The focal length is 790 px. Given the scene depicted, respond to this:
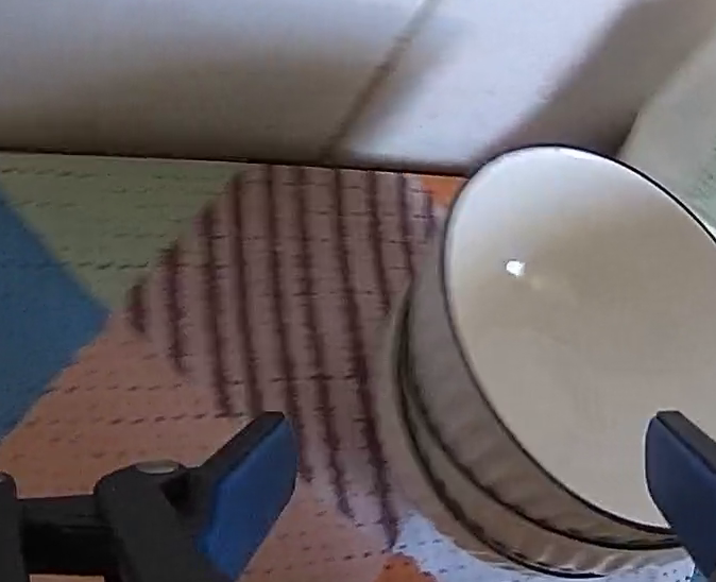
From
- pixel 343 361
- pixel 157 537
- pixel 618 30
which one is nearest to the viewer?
pixel 157 537

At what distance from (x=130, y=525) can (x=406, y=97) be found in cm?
19.2

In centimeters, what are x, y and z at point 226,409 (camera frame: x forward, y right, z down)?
(23.9, -4.1, 3.7)

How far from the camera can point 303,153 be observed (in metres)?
0.276

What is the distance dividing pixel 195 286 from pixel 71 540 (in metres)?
0.166

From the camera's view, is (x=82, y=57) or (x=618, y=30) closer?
(x=82, y=57)

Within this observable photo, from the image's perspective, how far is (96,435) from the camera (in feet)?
0.717

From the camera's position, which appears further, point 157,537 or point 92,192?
point 92,192

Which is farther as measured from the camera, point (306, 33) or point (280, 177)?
point (280, 177)

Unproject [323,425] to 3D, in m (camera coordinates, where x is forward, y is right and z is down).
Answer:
(0.251, -0.012, 0.043)

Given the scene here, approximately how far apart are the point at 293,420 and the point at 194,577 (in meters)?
0.172

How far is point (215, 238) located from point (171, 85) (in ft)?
0.186

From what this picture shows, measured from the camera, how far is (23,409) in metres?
0.212

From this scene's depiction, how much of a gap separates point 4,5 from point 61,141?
0.068m

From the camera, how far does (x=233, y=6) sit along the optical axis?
0.636 ft

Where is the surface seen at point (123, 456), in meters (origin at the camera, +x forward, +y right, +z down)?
(0.220, -0.069, 0.048)

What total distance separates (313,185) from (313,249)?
2.4 centimetres

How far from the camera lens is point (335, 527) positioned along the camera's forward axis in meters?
0.239

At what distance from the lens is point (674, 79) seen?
252 millimetres

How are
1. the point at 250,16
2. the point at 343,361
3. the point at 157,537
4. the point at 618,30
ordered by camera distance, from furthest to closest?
the point at 343,361 → the point at 618,30 → the point at 250,16 → the point at 157,537

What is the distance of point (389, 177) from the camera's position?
0.957 ft

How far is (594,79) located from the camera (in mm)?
257

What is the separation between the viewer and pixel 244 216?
0.870 ft
